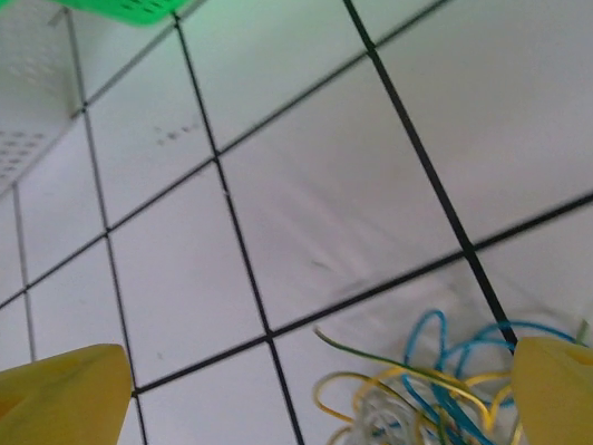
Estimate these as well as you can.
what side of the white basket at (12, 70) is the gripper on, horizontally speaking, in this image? Right.
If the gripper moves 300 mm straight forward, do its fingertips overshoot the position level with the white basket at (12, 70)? Yes.
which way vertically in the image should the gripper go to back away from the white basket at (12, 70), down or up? Down.
